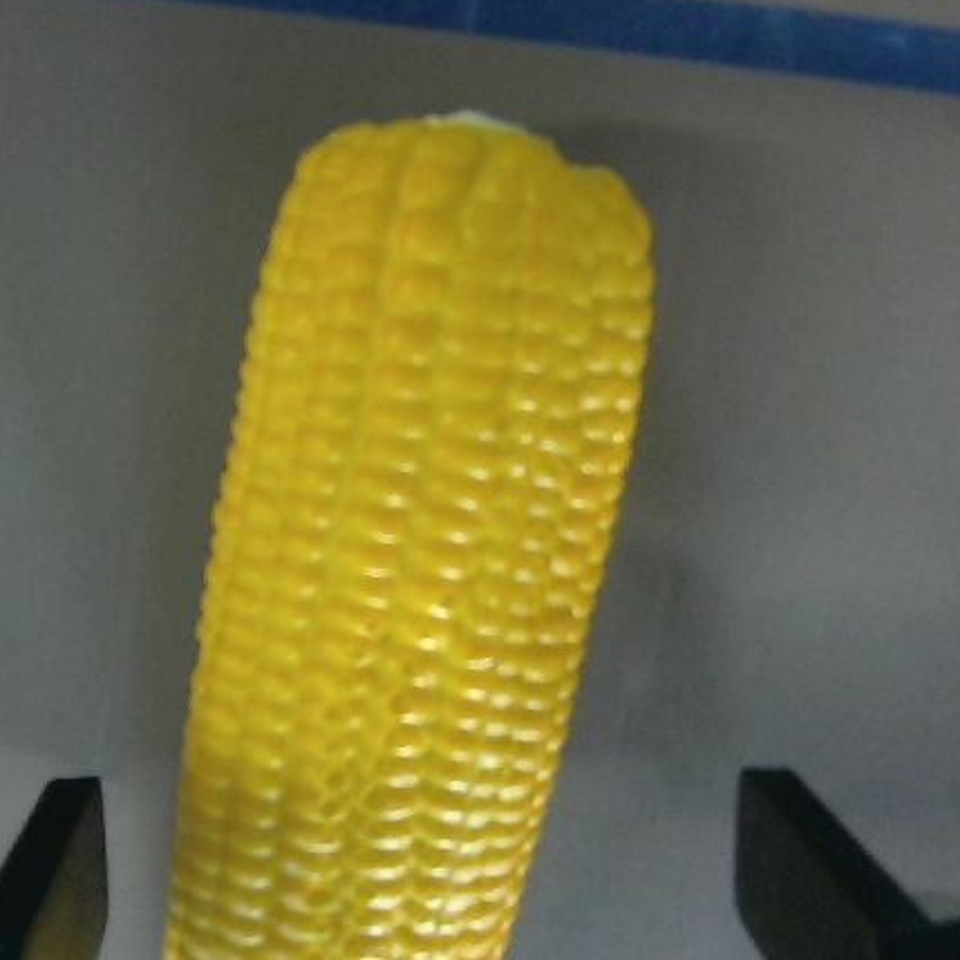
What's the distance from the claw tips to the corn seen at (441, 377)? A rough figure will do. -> 3 in
